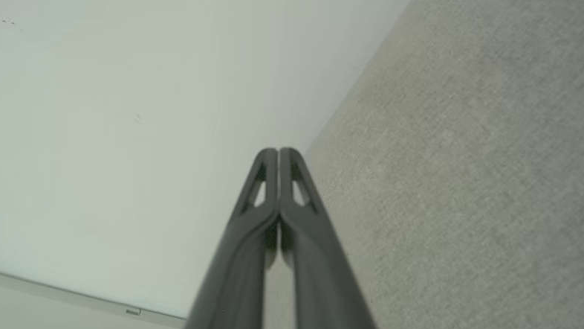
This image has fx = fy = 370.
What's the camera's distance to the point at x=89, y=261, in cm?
90.4 centimetres

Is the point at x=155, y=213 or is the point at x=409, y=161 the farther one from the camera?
the point at x=155, y=213

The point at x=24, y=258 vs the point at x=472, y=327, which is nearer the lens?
the point at x=472, y=327

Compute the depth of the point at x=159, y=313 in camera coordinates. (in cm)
106.0 centimetres

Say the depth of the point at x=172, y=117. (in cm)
67.0 centimetres

